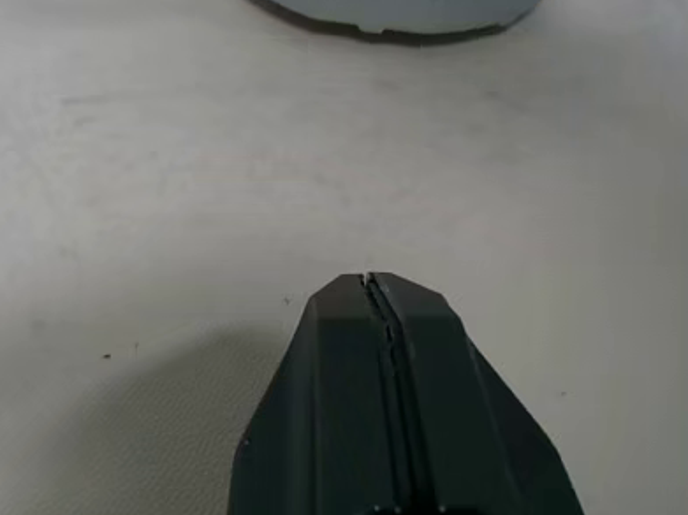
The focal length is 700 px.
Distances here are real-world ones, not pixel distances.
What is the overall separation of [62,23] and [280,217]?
0.086 m

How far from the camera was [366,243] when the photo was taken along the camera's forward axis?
12.7cm

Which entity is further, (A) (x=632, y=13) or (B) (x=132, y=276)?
(A) (x=632, y=13)

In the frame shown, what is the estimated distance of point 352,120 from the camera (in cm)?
15.1

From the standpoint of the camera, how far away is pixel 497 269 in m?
0.124

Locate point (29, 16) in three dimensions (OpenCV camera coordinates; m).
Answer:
(-0.079, -0.061, 0.169)

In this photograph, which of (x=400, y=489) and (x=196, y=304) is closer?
(x=400, y=489)

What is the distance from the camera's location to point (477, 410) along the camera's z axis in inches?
2.59

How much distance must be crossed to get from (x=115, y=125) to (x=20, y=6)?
0.189ft

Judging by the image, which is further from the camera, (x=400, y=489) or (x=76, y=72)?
(x=76, y=72)

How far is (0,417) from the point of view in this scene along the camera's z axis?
9.8 centimetres

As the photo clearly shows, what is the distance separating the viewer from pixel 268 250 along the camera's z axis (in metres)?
0.124

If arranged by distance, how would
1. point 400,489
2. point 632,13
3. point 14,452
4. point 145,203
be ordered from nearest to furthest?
1. point 400,489
2. point 14,452
3. point 145,203
4. point 632,13

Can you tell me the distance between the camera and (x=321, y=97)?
0.156 m

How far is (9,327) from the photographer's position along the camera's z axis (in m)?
0.109

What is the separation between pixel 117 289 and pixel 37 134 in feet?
0.152

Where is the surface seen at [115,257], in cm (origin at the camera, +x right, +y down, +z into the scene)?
(-4.0, 0.0, 12.1)

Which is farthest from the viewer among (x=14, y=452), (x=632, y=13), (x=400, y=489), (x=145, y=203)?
(x=632, y=13)

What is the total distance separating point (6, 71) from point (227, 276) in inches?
3.20

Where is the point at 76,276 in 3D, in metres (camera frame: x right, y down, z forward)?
(-0.046, 0.003, 0.117)

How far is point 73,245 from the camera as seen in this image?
0.398ft

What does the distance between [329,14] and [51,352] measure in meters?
0.103

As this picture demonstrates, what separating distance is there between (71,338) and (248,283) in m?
0.030
